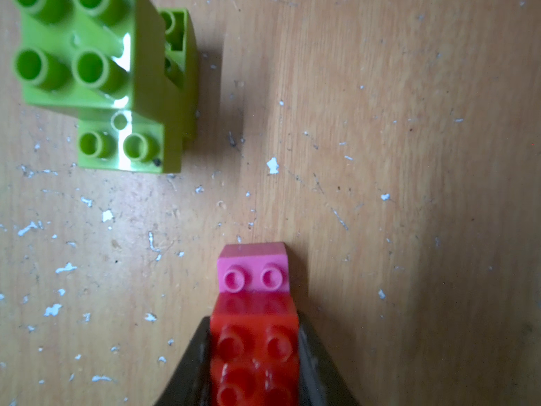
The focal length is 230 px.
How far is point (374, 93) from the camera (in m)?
0.11
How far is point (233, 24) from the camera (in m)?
0.11
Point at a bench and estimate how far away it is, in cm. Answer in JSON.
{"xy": [415, 169], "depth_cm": 11.4}
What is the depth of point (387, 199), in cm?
11.5
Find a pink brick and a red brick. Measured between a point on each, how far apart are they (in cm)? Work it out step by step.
Pink brick: pixel (254, 272), depth ≈ 9.4 cm
Red brick: pixel (255, 353), depth ≈ 7.6 cm
Offset across the image ≈ 1.9 cm
Depth offset = 9.4 - 7.6 = 1.8 cm
Straight-line distance = sqrt(offset across the image^2 + depth offset^2) = sqrt(1.9^2 + 1.8^2) = 2.6 cm
